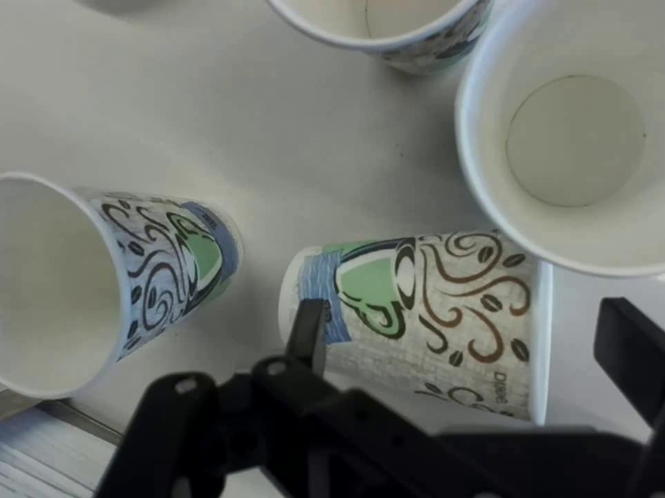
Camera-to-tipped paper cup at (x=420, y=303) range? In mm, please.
Approx. 204 millimeters.
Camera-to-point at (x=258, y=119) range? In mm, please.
Approx. 289 millimeters.
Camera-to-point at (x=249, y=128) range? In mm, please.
Approx. 292 millimeters.
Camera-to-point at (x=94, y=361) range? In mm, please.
Approx. 230 millimeters.
